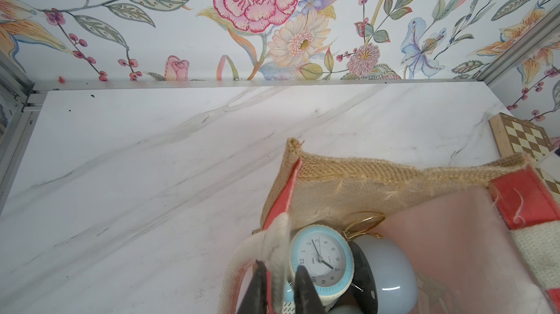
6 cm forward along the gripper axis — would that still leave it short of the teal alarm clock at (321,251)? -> Yes.
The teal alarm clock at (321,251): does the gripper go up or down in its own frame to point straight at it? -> Down.
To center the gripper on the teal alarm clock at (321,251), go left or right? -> right
